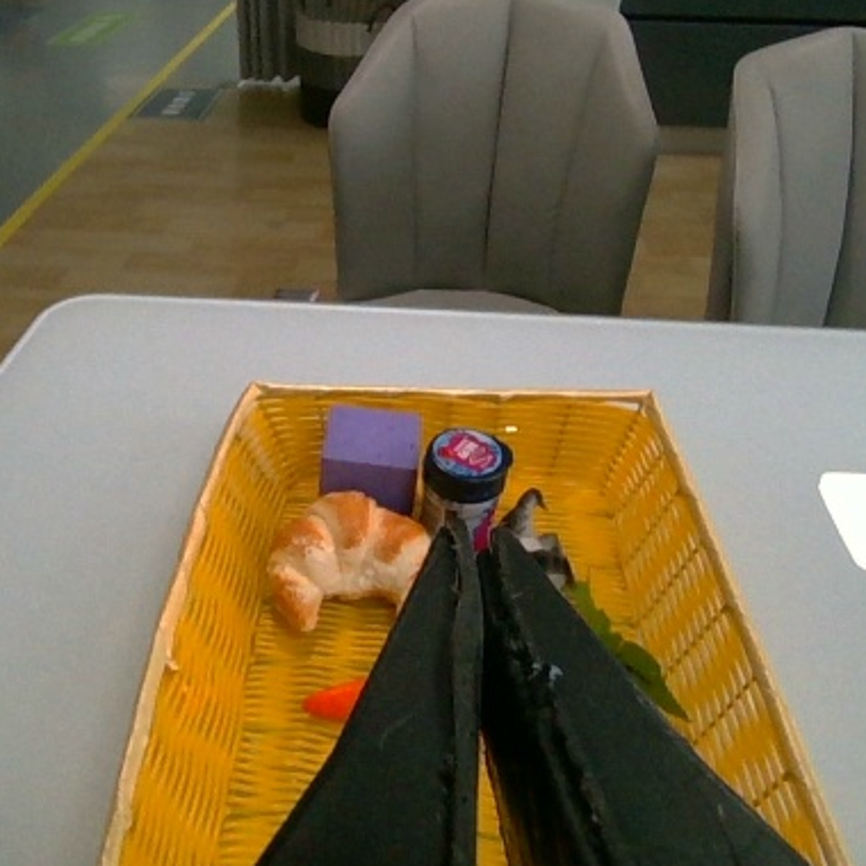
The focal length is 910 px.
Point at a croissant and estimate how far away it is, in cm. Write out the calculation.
Position in the image: (349, 548)
Edges: (270, 576), (424, 532)
Size in the image = √((424 − 270)² + (576 − 532)²) = 160 px
True size ≈ 9.1 cm
Depth = focal length × true size ÷ size in the image = 910 × 9.1 ÷ 160 = 51.8 cm
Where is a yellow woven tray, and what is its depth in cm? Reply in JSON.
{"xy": [222, 753], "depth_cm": 42.8}
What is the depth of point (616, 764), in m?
0.065
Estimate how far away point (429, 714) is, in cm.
6.9
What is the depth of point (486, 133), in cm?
118.6
